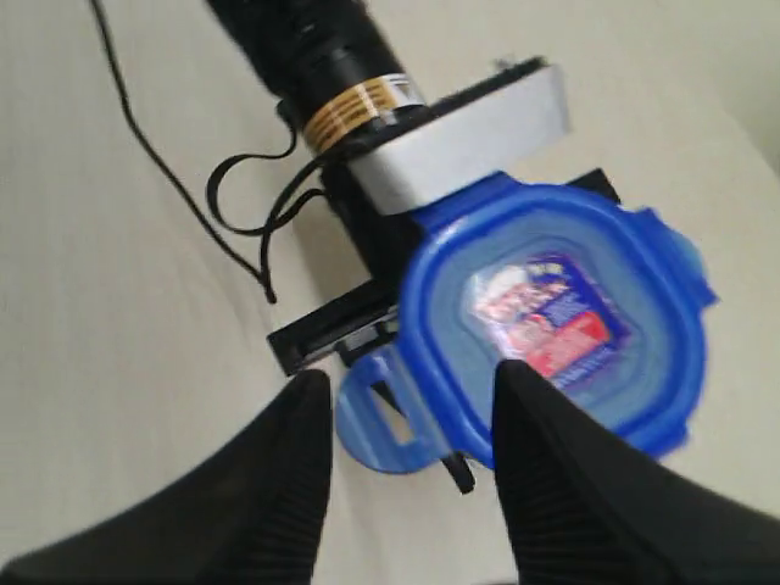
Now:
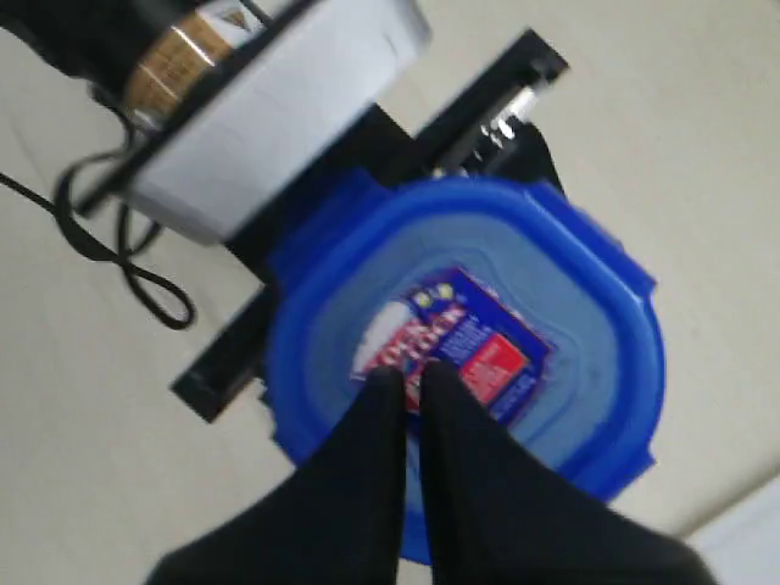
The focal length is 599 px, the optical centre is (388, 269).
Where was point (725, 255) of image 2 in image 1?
[716, 371]
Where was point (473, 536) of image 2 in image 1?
on the gripper
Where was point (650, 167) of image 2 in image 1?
hidden
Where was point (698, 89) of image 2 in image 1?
[716, 239]
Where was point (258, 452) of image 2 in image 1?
hidden
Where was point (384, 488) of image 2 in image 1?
on the gripper
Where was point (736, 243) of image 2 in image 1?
[726, 363]
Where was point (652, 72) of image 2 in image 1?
[682, 217]
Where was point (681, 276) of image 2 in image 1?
hidden
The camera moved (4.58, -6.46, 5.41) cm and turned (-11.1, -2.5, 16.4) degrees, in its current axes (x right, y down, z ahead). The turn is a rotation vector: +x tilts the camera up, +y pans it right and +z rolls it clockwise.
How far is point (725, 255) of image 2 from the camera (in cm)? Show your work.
Match in image 1: (716, 371)
Lens distortion: small
With the camera's turn undone = (716, 371) rotated by (11.1, 2.5, -16.4) degrees = (750, 154)
Disparity in y = 154 - 255 = -101 px
Pixels from centre = 154 - 269 = -115 px
Depth = (focal length * move down - pixels from centre * move ahead) / disparity = (599 * (-6.46) - (-115) * 5.41) / (-101) = (-3869.54 - (-622.15)) / (-101) = -3247.39 / (-101) = 32.2 cm
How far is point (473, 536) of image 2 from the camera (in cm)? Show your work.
Match in image 1: it moves with the camera, so can't triangulate
Depth by eye ≈ 5.9 cm
